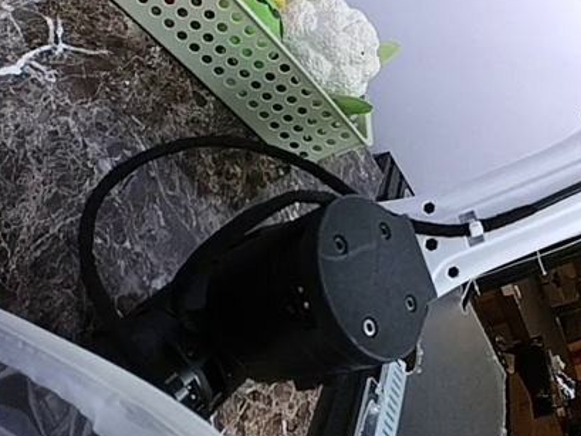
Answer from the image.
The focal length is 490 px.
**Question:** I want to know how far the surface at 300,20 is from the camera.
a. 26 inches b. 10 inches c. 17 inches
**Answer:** c. 17 inches

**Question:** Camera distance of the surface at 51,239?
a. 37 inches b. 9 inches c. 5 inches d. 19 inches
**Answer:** b. 9 inches

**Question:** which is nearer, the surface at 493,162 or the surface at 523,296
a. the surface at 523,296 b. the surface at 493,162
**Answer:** b. the surface at 493,162

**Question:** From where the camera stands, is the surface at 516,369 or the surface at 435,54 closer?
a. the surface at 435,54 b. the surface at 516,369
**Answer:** a. the surface at 435,54

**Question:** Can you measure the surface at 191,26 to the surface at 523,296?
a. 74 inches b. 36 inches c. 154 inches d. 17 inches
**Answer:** c. 154 inches

